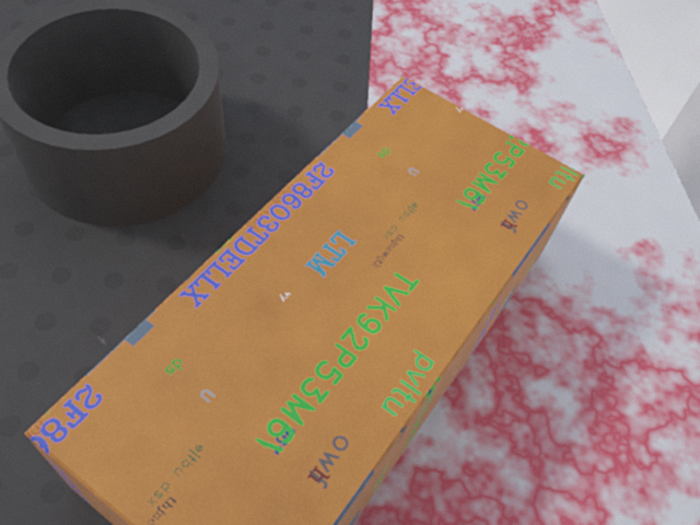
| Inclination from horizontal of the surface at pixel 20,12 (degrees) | 0 |
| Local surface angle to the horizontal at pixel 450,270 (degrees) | 0 |
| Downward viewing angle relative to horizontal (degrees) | 56 |
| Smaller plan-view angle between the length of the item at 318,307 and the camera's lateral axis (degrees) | 54 |
